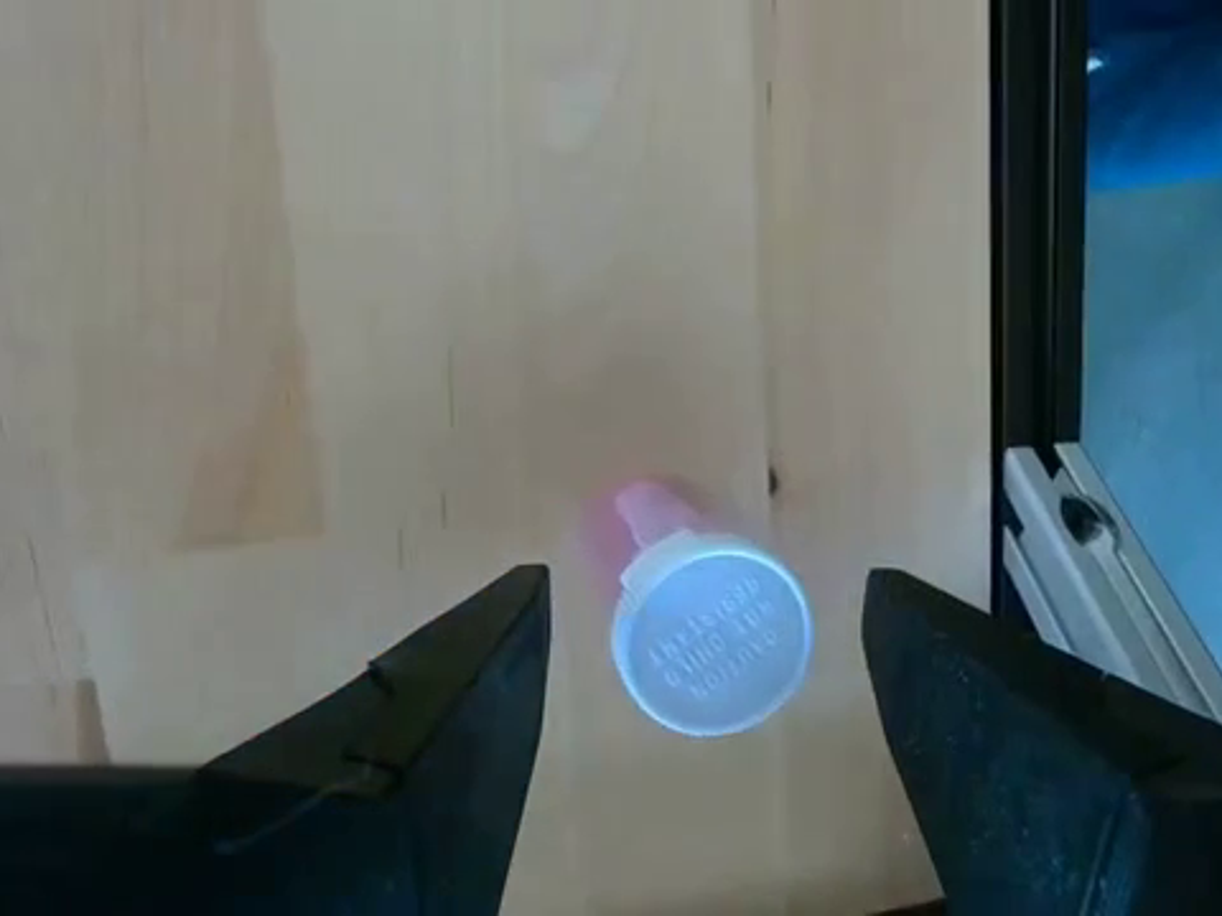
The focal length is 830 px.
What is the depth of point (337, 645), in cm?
16.5
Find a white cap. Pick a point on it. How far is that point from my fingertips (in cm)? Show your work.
Where the fingertips would meet: at (722, 609), depth ≈ 11.0 cm
White cap: at (711, 624), depth ≈ 11.6 cm
Forward = object depth - fingertip depth = 11.6 - 11.0 = 0.6 cm
Right of the fingertips ≈ -0.1 cm
Down from the fingertips ≈ 0.3 cm
Distance = √(forward² + right² + down²) = √(0.6² + (-0.1)² + 0.3²) = 0.7 cm
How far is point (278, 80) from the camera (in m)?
0.147
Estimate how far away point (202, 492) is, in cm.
15.6
